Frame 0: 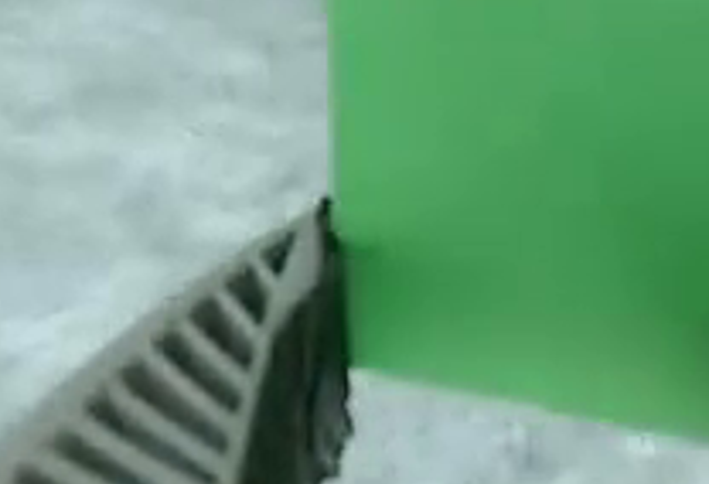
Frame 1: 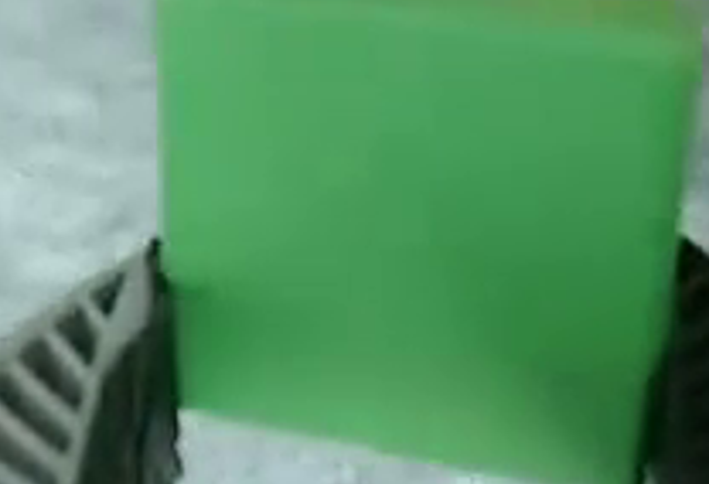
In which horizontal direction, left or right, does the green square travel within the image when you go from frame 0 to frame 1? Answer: left
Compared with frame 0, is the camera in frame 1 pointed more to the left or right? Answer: right
